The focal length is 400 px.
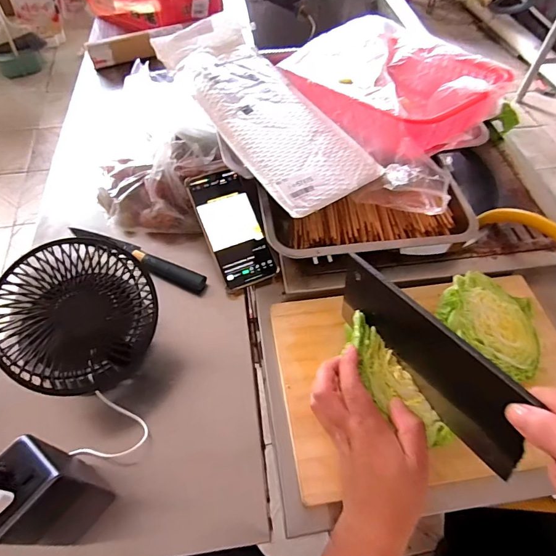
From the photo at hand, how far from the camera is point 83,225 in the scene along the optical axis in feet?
1.95

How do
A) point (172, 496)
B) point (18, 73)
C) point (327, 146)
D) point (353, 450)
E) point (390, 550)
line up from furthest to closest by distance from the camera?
1. point (18, 73)
2. point (327, 146)
3. point (172, 496)
4. point (353, 450)
5. point (390, 550)

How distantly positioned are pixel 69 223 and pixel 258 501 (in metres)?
0.47

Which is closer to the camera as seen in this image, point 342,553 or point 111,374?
point 342,553

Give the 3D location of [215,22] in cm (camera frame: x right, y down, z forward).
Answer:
(-9.9, -40.3, 60.7)

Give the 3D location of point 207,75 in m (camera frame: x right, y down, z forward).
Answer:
(-0.101, -0.290, 0.555)

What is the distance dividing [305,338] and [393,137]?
26.9 centimetres

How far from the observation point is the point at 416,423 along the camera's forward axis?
337 millimetres

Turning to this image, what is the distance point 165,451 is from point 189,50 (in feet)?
1.79

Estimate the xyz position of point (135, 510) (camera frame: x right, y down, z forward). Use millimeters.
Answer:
(-139, 225, 397)

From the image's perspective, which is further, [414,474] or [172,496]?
[172,496]

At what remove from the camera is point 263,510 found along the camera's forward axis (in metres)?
0.40

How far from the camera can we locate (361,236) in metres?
0.54

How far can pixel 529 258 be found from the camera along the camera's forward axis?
557 mm

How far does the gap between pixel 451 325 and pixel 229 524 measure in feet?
0.96

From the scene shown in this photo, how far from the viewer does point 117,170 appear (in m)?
0.57

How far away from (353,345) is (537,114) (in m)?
2.39

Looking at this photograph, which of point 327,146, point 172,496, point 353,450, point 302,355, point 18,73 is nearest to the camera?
point 353,450

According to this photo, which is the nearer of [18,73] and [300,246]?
[300,246]

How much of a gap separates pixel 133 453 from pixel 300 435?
0.17 meters

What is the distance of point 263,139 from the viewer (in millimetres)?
513

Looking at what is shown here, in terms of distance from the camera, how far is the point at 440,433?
1.181 feet

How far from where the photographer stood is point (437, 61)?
1.911ft
